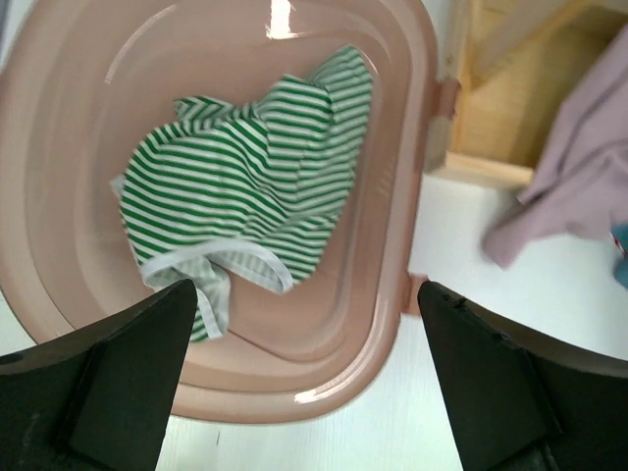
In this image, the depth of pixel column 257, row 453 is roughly 16.3 in.
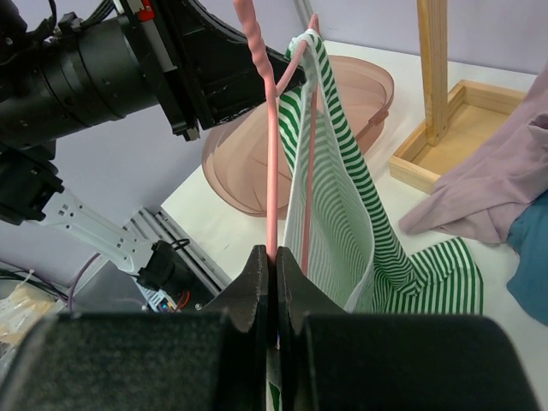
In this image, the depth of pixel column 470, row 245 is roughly 21.3 in.
